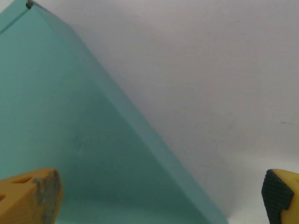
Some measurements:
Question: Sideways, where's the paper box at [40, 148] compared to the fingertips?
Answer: left: 5.5 cm

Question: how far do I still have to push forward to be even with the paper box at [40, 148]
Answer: around 1.8 cm

